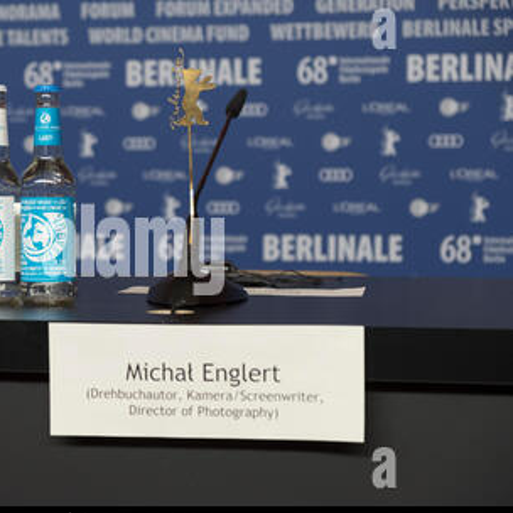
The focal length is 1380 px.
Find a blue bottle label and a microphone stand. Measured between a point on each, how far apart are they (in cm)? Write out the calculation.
Blue bottle label: at (48, 240), depth ≈ 144.7 cm
Microphone stand: at (191, 279), depth ≈ 150.2 cm
Difference in the image plane ≈ 15.8 cm
Depth difference = 150.2 - 144.7 = 5.5 cm
Straight-line distance = √(difference in the image plane² + depth difference²) = √(15.8² + 5.5²) = 16.7 cm
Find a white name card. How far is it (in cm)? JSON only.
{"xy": [208, 380], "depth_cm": 134.2}
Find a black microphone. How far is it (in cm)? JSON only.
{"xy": [230, 115], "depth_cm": 153.3}
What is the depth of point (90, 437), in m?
1.399
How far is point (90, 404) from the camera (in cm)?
136.2
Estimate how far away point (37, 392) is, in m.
1.399
